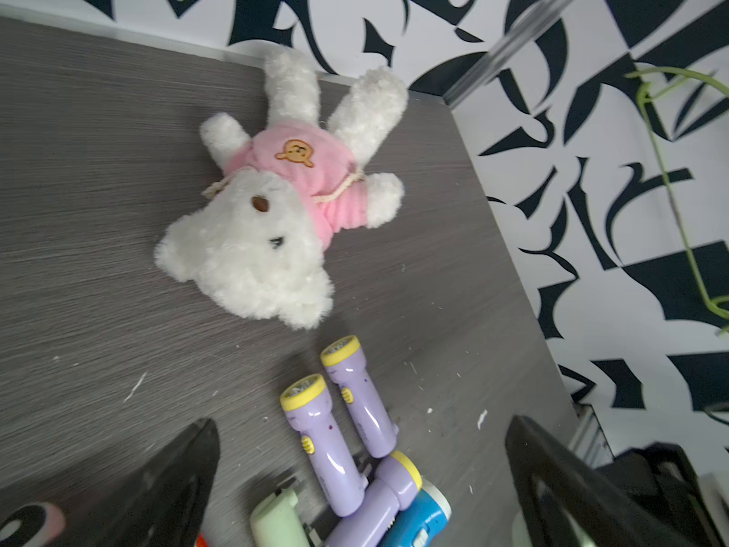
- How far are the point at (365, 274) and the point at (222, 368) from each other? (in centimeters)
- 21.1 cm
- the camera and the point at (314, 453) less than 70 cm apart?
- yes
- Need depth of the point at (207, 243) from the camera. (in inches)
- 9.2 in
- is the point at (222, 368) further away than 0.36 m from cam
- no
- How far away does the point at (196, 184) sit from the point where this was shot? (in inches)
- 12.7 in
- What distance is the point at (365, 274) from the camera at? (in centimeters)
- 42.8 cm
